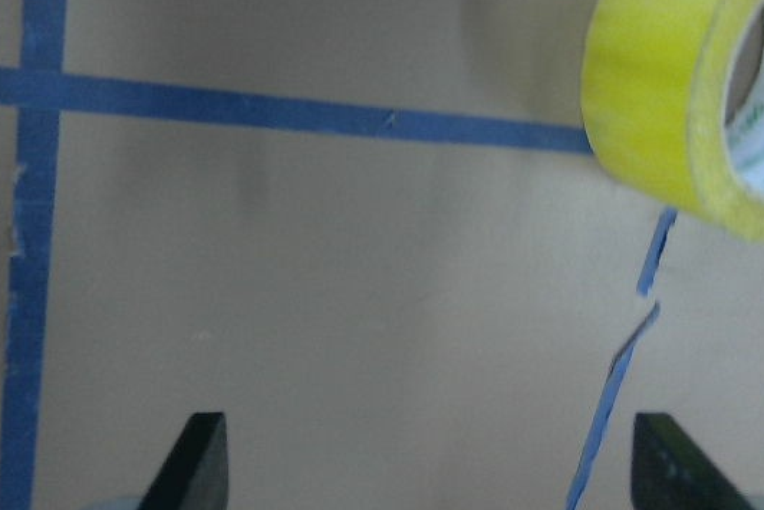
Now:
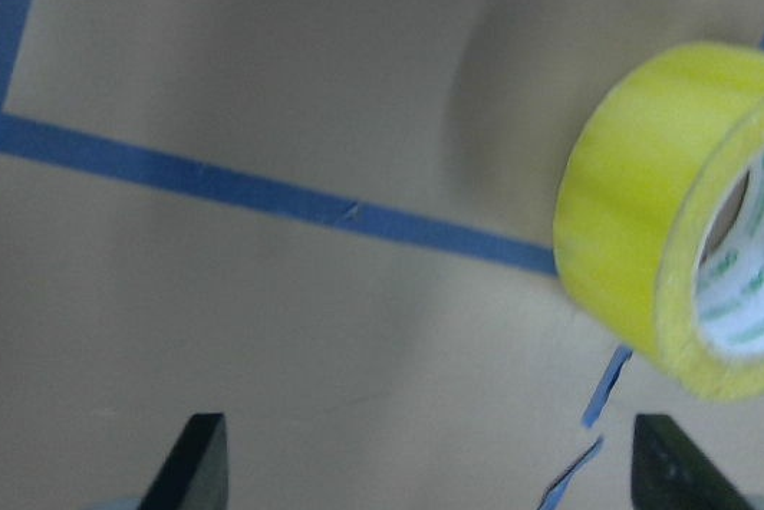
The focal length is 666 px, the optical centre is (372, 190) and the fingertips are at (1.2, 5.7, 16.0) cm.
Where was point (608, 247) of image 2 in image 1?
[635, 113]
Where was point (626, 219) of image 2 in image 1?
[648, 80]
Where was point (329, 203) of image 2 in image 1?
[368, 115]
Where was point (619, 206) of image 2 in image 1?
[640, 70]
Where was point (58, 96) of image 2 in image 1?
[108, 51]
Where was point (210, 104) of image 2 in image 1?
[245, 37]
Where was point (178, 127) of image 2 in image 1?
[220, 63]
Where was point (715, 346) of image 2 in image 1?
[753, 190]
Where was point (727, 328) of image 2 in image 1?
[762, 173]
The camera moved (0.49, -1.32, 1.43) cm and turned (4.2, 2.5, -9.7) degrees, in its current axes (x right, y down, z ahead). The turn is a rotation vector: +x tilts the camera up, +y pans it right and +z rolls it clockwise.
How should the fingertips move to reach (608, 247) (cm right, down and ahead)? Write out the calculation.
Match in image 1: (635, 113)
Lens distortion: small
With the camera's turn undone = (635, 113) rotated by (-4.2, -2.5, 9.7) degrees = (606, 205)
Parallax in y = 205 - 247 = -42 px
Pixels from centre = 205 - 190 = 15 px
Depth = (focal length × move down - pixels from centre × move ahead) / parallax = (666 × (-1.32) - 15 × 1.43) / (-42) = (-879.12 - 21.45) / (-42) = -900.57 / (-42) = 21.4 cm
Right of the camera = (x - centre x) × depth / focal length = (608 - 372) × 21.4 / 666 = 7.6 cm
Down from the camera = (y - centre y) × depth / focal length = (247 - 190) × 21.4 / 666 = 1.8 cm
From the fingertips = (right, down, depth) - fingertips = (7.6, 1.8, 21.4) - (1.2, 5.7, 16.0) = (6.4, -3.9, 5.4) cm
Between the fingers? no
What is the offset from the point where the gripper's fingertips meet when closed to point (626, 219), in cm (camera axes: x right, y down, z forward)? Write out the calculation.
Match in image 1: (648, 80)
Lens distortion: small
With the camera's turn undone = (648, 80) rotated by (-4.2, -2.5, 9.7) degrees = (623, 175)
Parallax in y = 175 - 219 = -44 px
Pixels from centre = 175 - 190 = -15 px
Depth = (focal length × move down - pixels from centre × move ahead) / parallax = (666 × (-1.32) - (-15) × 1.43) / (-44) = (-879.12 - (-21.45)) / (-44) = -857.67 / (-44) = 19.5 cm
Right of the camera = (x - centre x) × depth / focal length = (626 - 372) × 19.5 / 666 = 7.4 cm
Down from the camera = (y - centre y) × depth / focal length = (219 - 190) × 19.5 / 666 = 0.8 cm
From the fingertips = (right, down, depth) - fingertips = (7.4, 0.8, 19.5) - (1.2, 5.7, 16.0) = (6.2, -4.9, 3.5) cm
Between the fingers? no
